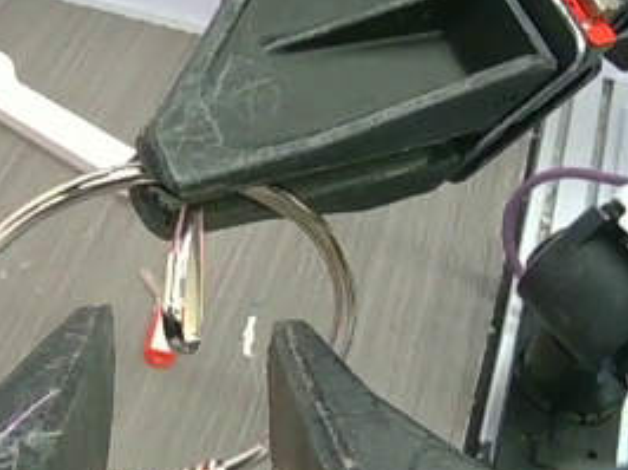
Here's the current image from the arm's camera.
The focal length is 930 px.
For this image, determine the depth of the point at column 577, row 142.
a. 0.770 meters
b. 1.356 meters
a.
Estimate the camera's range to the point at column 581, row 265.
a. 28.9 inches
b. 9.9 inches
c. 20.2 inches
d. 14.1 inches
c.
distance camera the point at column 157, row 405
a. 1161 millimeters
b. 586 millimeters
b.
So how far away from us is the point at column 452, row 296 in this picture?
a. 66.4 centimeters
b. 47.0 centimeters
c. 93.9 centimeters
a.
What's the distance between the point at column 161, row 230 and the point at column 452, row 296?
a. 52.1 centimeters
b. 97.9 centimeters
a.
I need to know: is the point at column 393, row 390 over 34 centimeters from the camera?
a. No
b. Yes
b.
